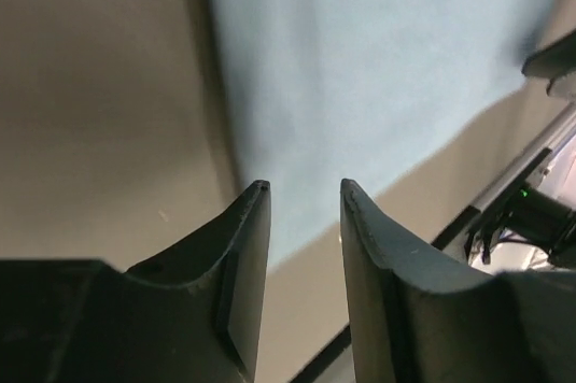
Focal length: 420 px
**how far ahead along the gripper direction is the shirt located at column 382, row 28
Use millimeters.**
roughly 71 millimeters

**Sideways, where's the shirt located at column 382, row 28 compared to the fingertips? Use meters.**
0.033 meters to the right

